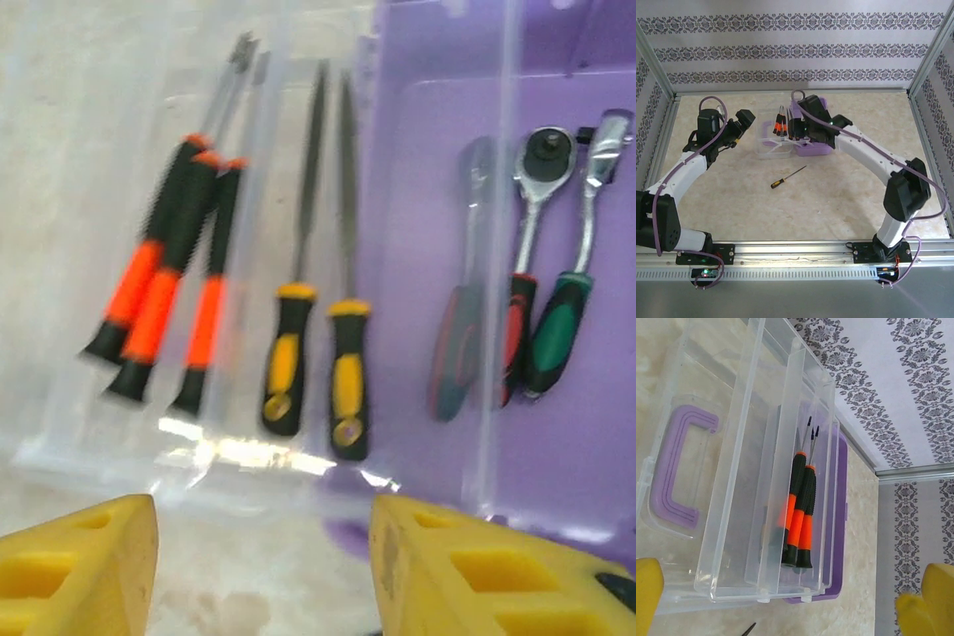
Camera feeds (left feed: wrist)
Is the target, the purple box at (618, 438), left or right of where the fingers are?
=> right
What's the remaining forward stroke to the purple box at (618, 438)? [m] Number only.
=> 0.122
